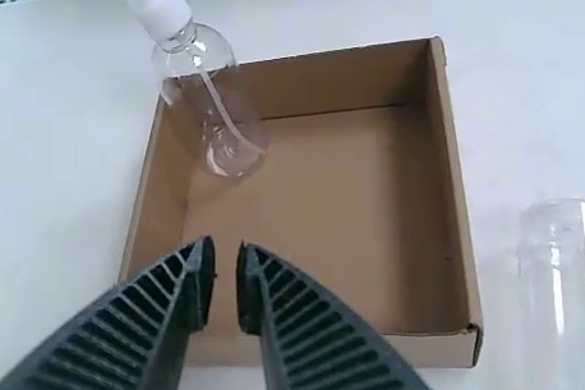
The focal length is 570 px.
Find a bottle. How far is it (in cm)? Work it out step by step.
Location: (193, 58)
Endpoints: (157, 71), (224, 39)
Size in pixels = √((224 - 157)² + (71 - 39)²) = 74 px
Actual size ≈ 4.0 cm
Depth = focal length · actual size / size in pixels = 570 · 4.0 / 74 = 30.8 cm
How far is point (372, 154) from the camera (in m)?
0.343
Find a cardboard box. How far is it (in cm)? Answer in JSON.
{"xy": [355, 196], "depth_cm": 32.7}
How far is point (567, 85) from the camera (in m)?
0.342
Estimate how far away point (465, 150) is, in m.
0.330
